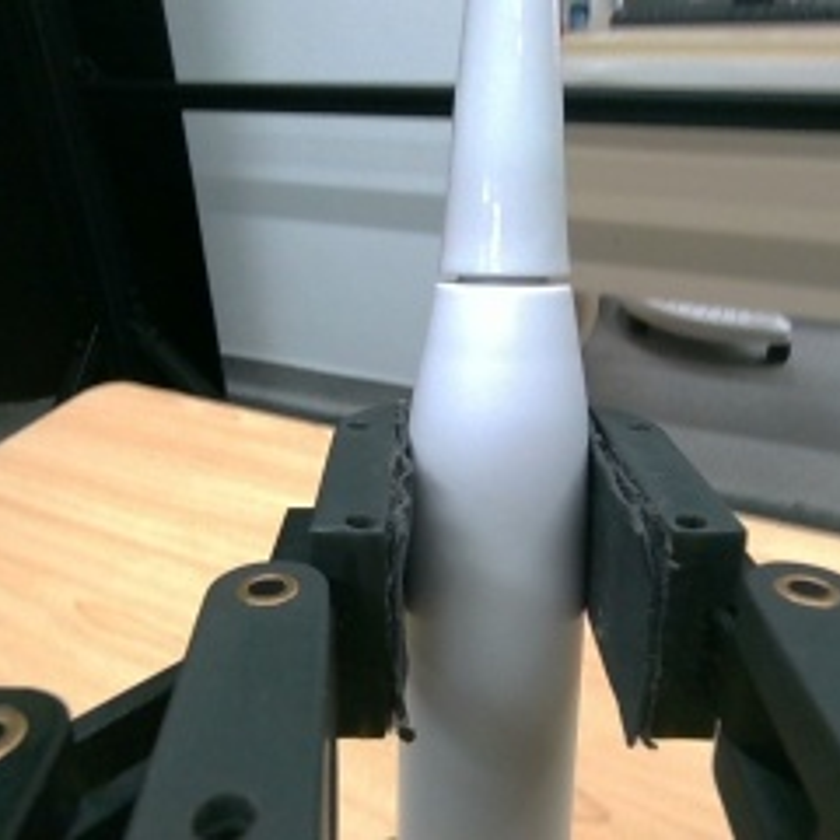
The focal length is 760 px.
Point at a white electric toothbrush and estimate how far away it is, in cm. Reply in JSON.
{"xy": [502, 390], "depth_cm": 9.1}
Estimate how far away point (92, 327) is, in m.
1.418
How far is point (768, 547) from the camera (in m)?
0.376
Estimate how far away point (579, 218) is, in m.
1.339
